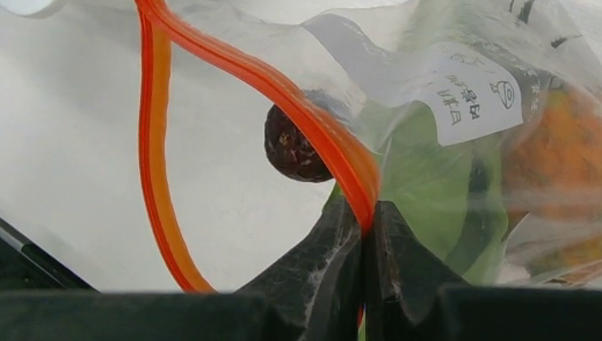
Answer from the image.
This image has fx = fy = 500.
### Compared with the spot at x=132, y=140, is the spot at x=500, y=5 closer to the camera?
yes

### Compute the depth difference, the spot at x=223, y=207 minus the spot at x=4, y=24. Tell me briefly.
Roughly -12.6 cm.

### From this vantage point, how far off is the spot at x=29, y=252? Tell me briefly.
The camera is 56.8 cm from the spot at x=29, y=252.

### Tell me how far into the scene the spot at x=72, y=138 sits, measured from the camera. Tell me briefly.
It's about 53.7 cm away.

